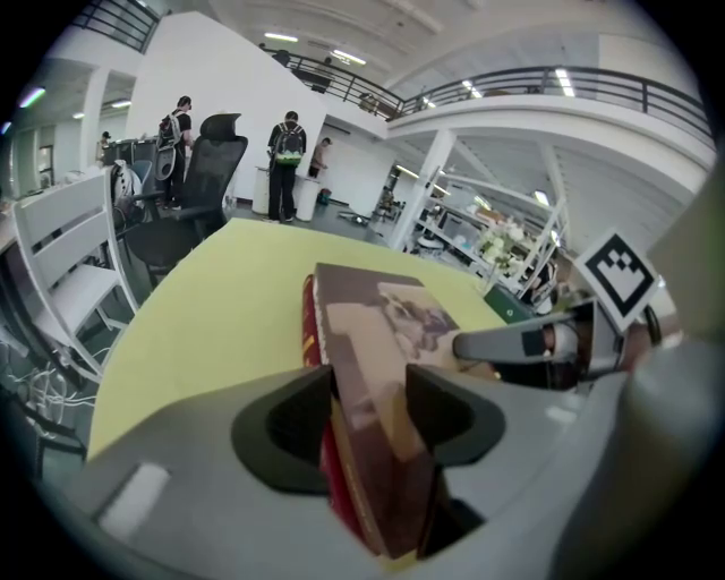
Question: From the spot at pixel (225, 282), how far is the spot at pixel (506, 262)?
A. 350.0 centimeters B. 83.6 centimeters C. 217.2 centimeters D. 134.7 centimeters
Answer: B

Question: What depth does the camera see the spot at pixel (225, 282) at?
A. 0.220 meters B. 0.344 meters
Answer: A

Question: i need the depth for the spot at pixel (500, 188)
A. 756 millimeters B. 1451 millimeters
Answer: B

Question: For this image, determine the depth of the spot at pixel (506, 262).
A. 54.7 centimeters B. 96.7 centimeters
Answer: A

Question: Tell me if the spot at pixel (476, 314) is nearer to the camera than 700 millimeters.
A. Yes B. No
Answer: A

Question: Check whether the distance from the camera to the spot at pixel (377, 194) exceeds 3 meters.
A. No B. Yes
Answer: B

